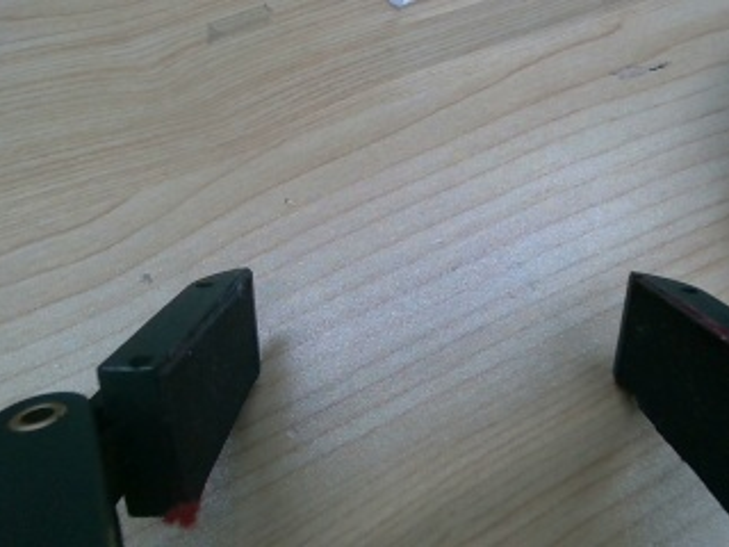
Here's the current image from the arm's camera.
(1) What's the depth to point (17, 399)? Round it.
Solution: approx. 13 cm
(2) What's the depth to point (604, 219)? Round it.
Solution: approx. 15 cm
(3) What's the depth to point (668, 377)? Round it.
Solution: approx. 9 cm
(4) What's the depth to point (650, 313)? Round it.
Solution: approx. 9 cm
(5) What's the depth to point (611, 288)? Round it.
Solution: approx. 14 cm
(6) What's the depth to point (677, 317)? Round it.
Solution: approx. 8 cm
